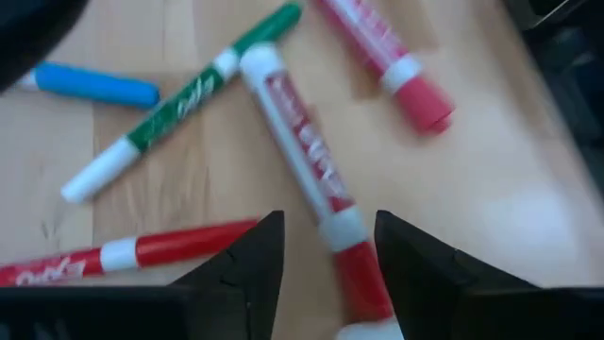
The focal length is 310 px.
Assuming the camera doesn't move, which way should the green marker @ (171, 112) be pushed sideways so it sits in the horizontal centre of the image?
right
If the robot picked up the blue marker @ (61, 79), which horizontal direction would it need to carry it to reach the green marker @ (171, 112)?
right
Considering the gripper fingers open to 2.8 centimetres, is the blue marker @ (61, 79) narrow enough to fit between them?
yep
